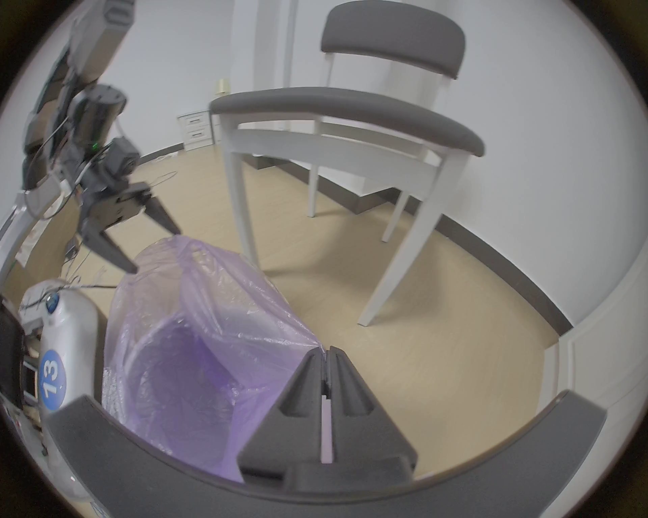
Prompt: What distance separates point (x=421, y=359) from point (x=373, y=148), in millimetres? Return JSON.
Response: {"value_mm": 471}

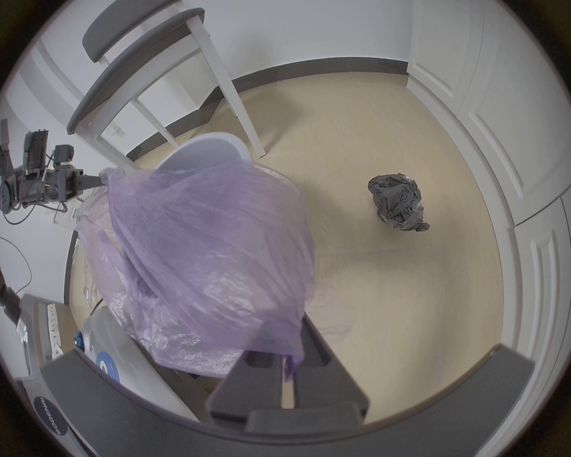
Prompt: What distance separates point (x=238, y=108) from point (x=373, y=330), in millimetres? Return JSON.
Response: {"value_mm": 584}

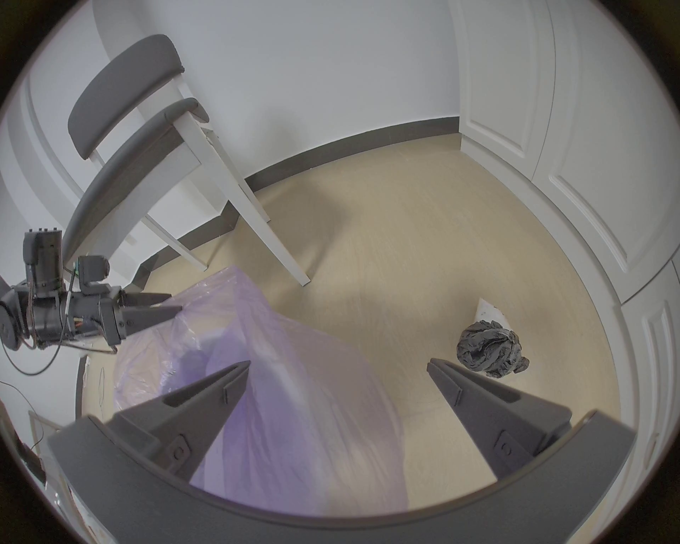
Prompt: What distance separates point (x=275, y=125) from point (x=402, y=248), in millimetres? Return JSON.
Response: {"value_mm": 763}

